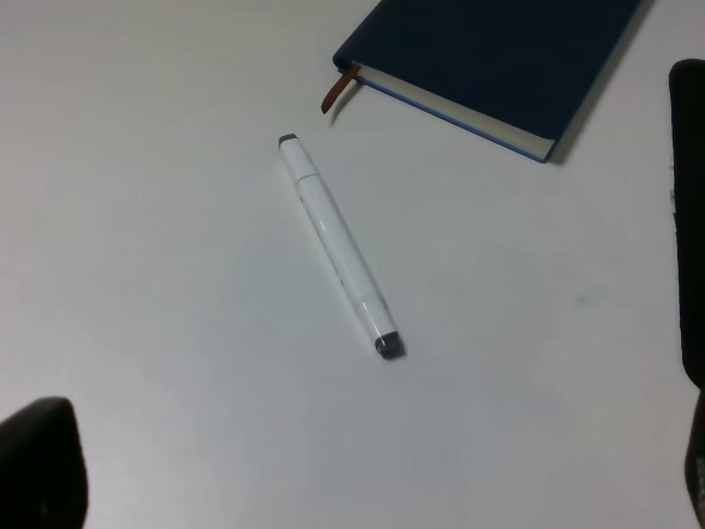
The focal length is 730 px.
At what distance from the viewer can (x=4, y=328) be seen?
388mm

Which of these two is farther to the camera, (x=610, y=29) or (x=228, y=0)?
(x=228, y=0)

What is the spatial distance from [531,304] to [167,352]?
196mm

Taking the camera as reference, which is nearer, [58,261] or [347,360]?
[347,360]

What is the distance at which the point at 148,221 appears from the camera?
426mm

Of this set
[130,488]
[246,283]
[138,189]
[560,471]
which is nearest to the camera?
[130,488]

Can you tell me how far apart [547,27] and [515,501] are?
314mm

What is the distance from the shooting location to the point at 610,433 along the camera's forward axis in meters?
0.360

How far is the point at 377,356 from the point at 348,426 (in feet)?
0.133

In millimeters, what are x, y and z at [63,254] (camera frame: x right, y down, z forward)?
(-163, -6, 414)

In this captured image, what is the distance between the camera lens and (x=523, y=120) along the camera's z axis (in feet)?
1.464

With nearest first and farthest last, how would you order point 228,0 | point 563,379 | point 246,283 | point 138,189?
point 563,379
point 246,283
point 138,189
point 228,0

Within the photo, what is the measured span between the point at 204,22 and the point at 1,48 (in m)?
0.137

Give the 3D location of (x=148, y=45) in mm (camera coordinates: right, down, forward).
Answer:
(-140, -151, 505)

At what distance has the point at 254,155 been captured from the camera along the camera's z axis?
453 mm

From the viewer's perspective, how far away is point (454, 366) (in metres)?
0.377

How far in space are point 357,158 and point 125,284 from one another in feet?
0.516

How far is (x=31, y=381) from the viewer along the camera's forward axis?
0.372m

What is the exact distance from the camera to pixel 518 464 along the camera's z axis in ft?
1.147

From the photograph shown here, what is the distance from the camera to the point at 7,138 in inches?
18.06

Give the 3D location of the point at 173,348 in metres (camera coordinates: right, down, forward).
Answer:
(-0.093, 0.044, 0.382)

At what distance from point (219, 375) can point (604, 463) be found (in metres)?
0.194

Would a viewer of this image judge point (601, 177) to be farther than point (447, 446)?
Yes
